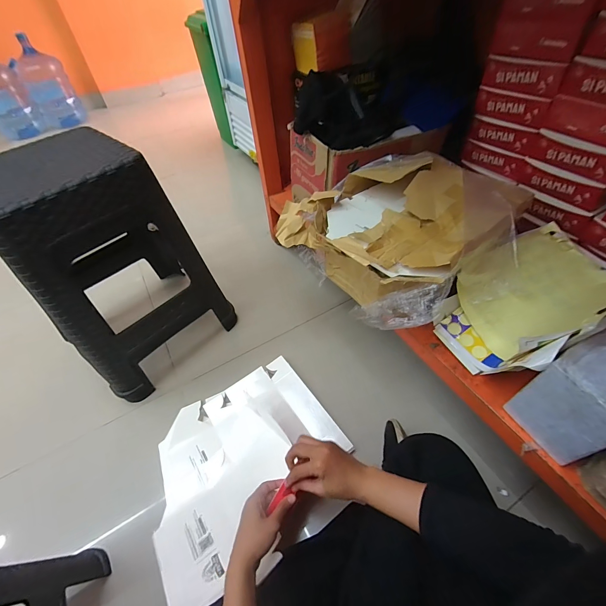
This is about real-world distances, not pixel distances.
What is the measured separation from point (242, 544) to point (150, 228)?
0.569 metres

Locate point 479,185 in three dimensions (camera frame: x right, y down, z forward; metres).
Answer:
(0.359, -0.239, 0.628)

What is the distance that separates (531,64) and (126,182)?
0.832 metres

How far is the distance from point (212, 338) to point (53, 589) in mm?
564

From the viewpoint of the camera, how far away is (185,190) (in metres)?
1.692

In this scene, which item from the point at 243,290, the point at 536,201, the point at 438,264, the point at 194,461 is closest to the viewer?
the point at 438,264

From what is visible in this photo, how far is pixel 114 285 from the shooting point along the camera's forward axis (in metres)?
1.036

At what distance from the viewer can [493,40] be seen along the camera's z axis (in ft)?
2.178

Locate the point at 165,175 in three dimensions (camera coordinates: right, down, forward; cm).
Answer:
(-72.5, -67.6, 163.1)

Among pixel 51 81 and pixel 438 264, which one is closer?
pixel 438 264

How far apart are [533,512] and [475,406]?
0.774 ft

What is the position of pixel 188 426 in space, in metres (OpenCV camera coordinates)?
(-0.265, 0.287, 0.715)

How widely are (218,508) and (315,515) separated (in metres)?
0.194

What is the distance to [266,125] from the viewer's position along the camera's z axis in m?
0.879

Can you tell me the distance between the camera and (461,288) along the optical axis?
1.912 feet

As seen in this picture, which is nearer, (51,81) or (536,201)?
(536,201)

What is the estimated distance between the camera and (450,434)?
0.682 m

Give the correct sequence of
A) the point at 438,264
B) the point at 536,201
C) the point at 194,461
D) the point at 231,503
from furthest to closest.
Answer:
the point at 536,201, the point at 194,461, the point at 231,503, the point at 438,264

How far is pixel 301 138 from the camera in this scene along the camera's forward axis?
2.513 feet

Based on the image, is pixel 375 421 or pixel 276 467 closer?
pixel 276 467

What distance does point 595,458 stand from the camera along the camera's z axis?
0.425 m

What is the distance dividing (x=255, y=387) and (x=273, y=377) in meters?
0.052

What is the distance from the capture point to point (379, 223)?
63.0 centimetres
